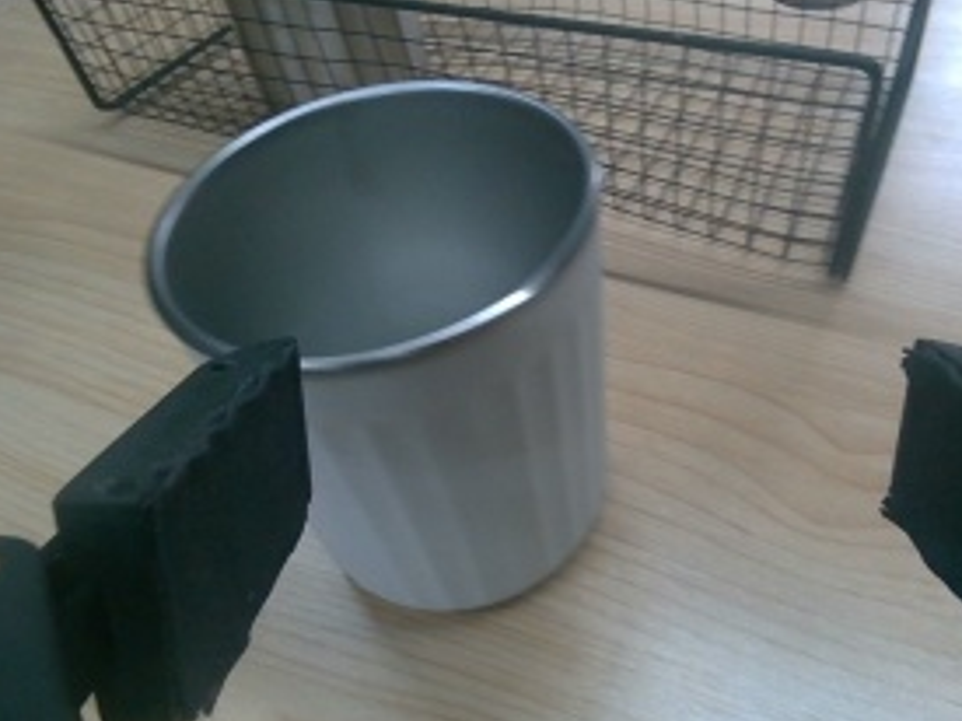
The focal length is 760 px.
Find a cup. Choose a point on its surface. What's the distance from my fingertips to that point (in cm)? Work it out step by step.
Where the fingertips would meet: pixel (594, 379), depth ≈ 11.2 cm
Cup: pixel (379, 232), depth ≈ 19.4 cm
Ahead = object depth - fingertip depth = 19.4 - 11.2 = 8.2 cm
Right of the fingertips ≈ -4.8 cm
Down from the fingertips ≈ -3.3 cm
Straight-line distance = √(ahead² + right² + down²) = √(8.2² + (-4.8)² + (-3.3)²) = 10.1 cm
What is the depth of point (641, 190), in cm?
30.1
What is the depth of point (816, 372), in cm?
23.1
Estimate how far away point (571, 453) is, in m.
0.164
